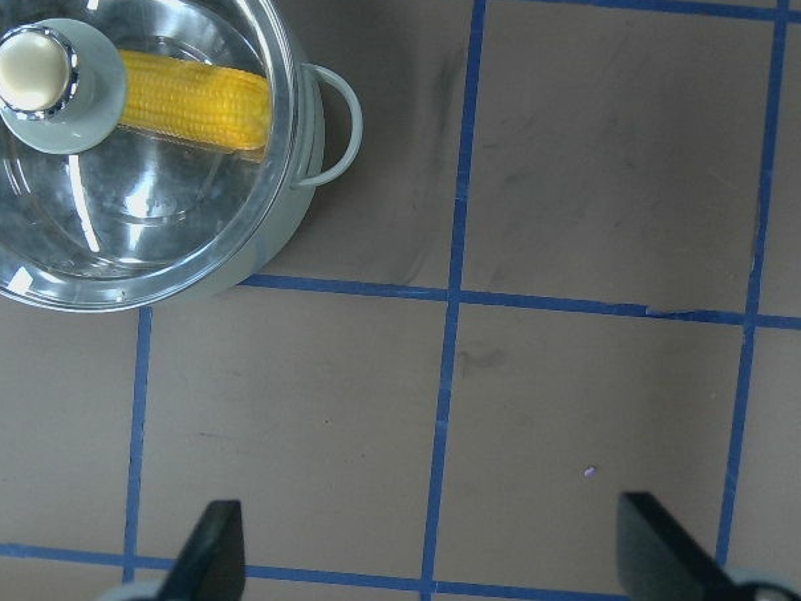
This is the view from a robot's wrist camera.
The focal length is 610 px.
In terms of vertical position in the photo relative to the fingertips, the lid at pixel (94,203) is further up.
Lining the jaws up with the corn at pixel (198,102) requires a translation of 127 mm left and 150 mm up.
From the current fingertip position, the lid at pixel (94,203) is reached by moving 214 mm left, 88 mm up and 283 mm forward.
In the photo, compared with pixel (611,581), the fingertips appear higher.
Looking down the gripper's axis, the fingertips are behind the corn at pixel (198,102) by 240 mm.
